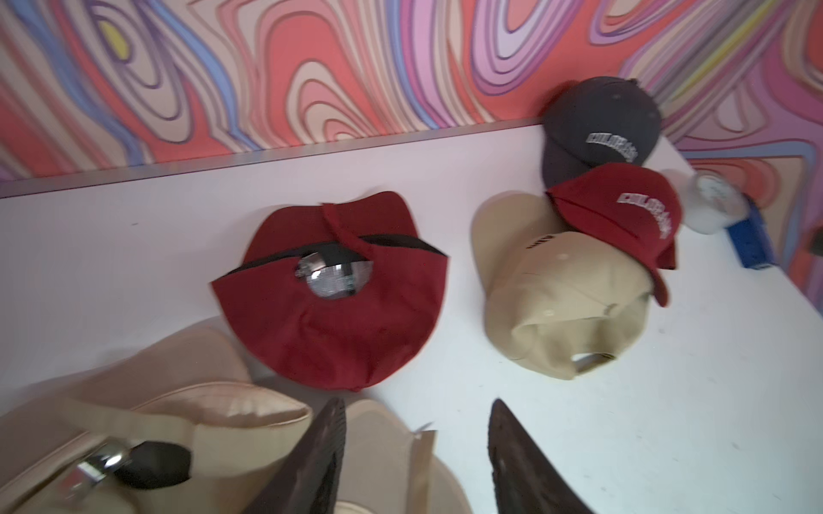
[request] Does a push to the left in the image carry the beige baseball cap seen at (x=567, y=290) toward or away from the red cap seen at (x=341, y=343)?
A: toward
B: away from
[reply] A
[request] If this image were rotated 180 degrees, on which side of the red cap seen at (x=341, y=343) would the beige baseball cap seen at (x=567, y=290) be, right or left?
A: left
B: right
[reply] A
